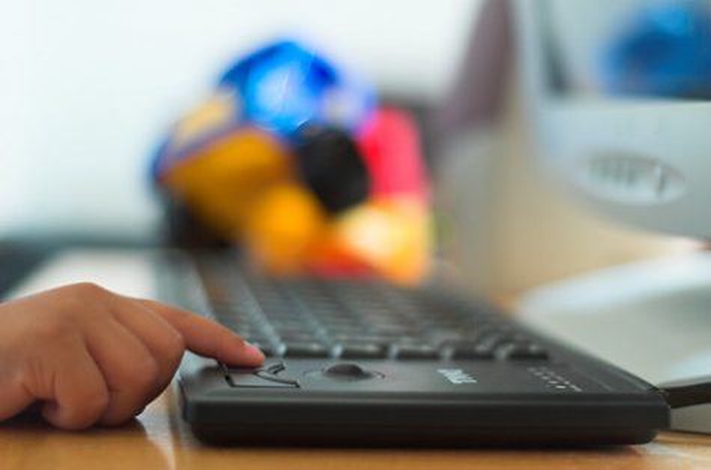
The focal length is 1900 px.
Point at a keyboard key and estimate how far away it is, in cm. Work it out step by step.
Position in the image: (521, 352)
Endpoints: (497, 351), (547, 353)
Span in the image = sqrt((547 - 497)^2 + (353 - 351)^2) = 50 px
Real span: about 1.6 cm
Distance from the camera = focal length * real span / span in the image = 1900 * 1.6 / 50 = 60.8 cm
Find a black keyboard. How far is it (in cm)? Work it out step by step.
Position in the image: (391, 368)
Endpoints: (162, 292), (665, 409)
Span in the image = sqrt((665 - 162)^2 + (409 - 292)^2) = 516 px
Real span: about 16.0 cm
Distance from the camera = focal length * real span / span in the image = 1900 * 16.0 / 516 = 58.9 cm
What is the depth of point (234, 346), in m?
0.596
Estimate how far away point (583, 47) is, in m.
0.838
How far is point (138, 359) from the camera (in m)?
0.569
